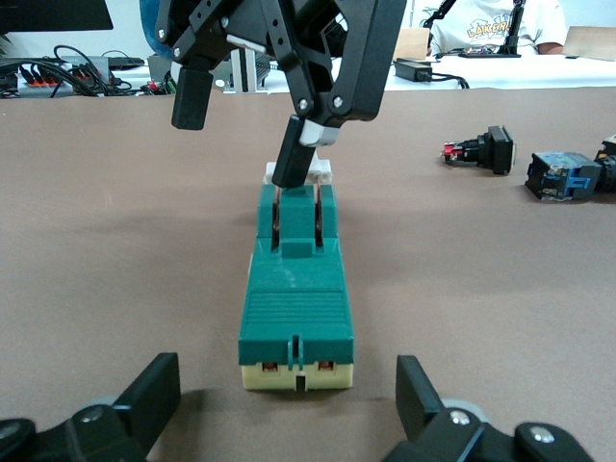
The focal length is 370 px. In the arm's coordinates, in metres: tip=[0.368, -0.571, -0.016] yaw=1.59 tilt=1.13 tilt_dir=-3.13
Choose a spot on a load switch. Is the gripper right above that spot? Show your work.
Load switch: pixel (296, 289)
Spot straight below the gripper: (287, 376)
Gap right in the image: about 0.005 m
Gap up in the image: about 0.015 m
Image right, in the arm's axes = (cos(yaw), sin(yaw)) = (cos(1.59), sin(1.59)) = (-0.019, 1.000)
Image up, in the arm's axes = (-sin(yaw), cos(yaw)) = (-1.000, -0.019)
Move = gap right * image right + gap up * image up = 0.005 * (-0.019, 1.000) + 0.015 * (-1.000, -0.019) = (-0.015, 0.005) m
Goal = tip + move = (0.368, -0.571) + (-0.015, 0.005) = (0.353, -0.566) m
Length of the move = sqrt((-0.015)^2 + 0.005^2) = 0.016 m
Lined up (within 0.02 m)? 0.016 < 0.02, so yes
